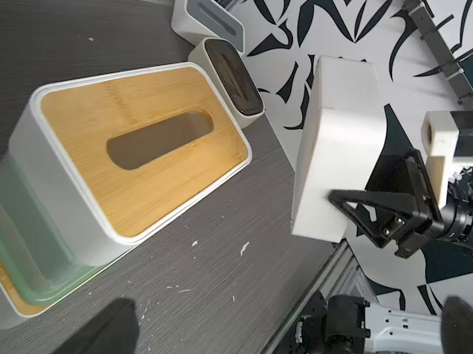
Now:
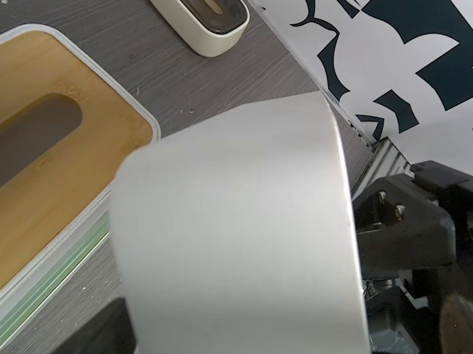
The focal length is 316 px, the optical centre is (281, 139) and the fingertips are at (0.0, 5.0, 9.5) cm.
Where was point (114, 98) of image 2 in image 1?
[229, 123]
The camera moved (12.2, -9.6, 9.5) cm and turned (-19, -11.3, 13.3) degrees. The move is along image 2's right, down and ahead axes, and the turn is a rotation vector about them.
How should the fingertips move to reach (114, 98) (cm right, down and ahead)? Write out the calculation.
In image 1: (229, 123)
Lens distortion: small
Corrected for the turn = (229, 123) rotated by (19, 11.3, -13.3) degrees = (275, 20)
Parallax in x = 275 − 114 = 161 px
Pixels from centre = 275 − 281 = -6 px
Depth = (focal length × move right − pixels from centre × move ahead) ÷ parallax = (316 × 12.2 − (-6) × 9.5) ÷ 161 = (3855.2 − (-57)) ÷ 161 = 3912.2 ÷ 161 = 24.3 cm
Right of the camera ≈ -12.9 cm
Down from the camera ≈ -3.0 cm
Offset = (right, down, depth) − fingertips = (-12.9, -3.0, 24.3) − (0.0, 5.0, 9.5) = (-12.9, -8.0, 14.8) cm
Between the fingers? no
